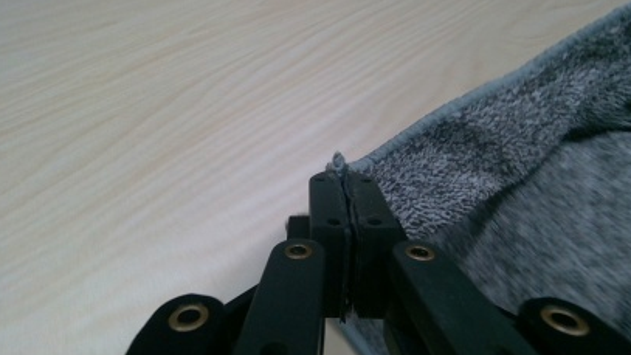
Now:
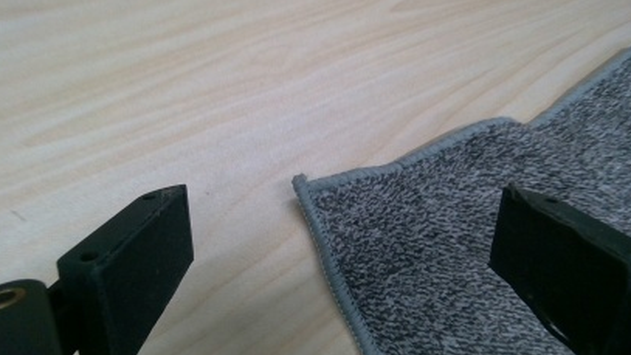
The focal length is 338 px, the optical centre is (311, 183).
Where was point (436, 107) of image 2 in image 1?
[211, 78]
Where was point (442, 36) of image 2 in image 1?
[223, 42]
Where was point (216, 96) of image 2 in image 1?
[60, 101]
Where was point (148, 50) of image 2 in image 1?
[20, 87]
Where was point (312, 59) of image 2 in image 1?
[127, 71]
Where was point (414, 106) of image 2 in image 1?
[195, 81]
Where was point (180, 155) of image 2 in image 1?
[31, 132]
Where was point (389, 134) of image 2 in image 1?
[174, 97]
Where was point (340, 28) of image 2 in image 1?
[150, 53]
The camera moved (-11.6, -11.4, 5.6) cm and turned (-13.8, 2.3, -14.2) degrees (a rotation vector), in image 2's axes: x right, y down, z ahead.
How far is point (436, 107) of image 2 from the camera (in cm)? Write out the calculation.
In image 1: (211, 78)
Lens distortion: small
With the camera's turn undone = (211, 78) rotated by (13.8, -2.3, 14.2) degrees = (227, -49)
Parallax in x = 227 - 436 = -209 px
Pixels from centre = 227 - 311 = -84 px
Depth = (focal length * move right - pixels from centre * move ahead) / parallax = (338 * (-11.6) - (-84) * 5.6) / (-209) = (-3920.8 - (-470.4)) / (-209) = -3450.4 / (-209) = 16.5 cm
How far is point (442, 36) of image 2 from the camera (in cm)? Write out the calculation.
In image 1: (223, 42)
Lens distortion: small
With the camera's turn undone = (223, 42) rotated by (13.8, -2.3, 14.2) degrees = (248, -92)
Parallax in x = 248 - 442 = -194 px
Pixels from centre = 248 - 311 = -63 px
Depth = (focal length * move right - pixels from centre * move ahead) / parallax = (338 * (-11.6) - (-63) * 5.6) / (-194) = (-3920.8 - (-352.8)) / (-194) = -3568 / (-194) = 18.4 cm
